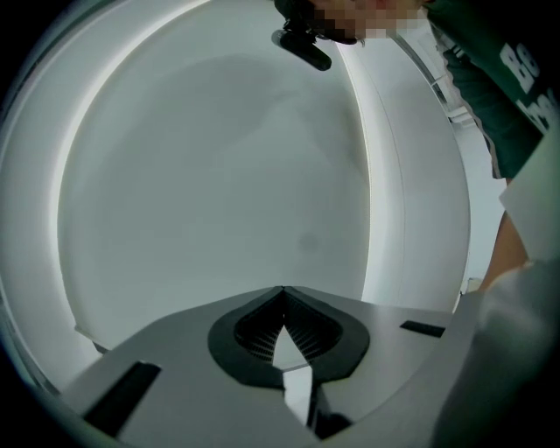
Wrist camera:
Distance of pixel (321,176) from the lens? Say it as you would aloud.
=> Twenty-four centimetres
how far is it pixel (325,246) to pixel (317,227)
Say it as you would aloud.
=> Four centimetres
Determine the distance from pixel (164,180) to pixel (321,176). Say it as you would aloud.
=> Twenty-nine centimetres
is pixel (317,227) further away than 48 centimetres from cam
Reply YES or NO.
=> NO
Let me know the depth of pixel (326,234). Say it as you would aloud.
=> Twenty-five centimetres
